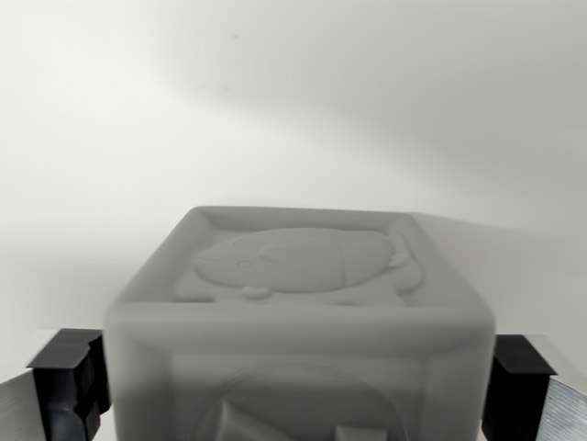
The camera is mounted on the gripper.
What's the distance to the spot at pixel 305,16 from the camera position? (in centimetres) Number only.
10.3
Work out how far the spot at pixel 248,180 is from the camera's viewpoint. (in centimetres) Number only.
11.3
how far is the spot at pixel 186,50 from the spot at pixel 248,180 in real life
(in centimetres) Number only.
3.2
How far into the scene is the spot at pixel 186,50, counting from the camera? (in centimetres) Number only.
10.5
How far do you reckon the spot at pixel 270,63 is from the spot at pixel 565,333? (in centimetres) Number only.
10.3
What's the depth of the spot at pixel 203,181 in this frame? (in centimetres) Number only.
11.3
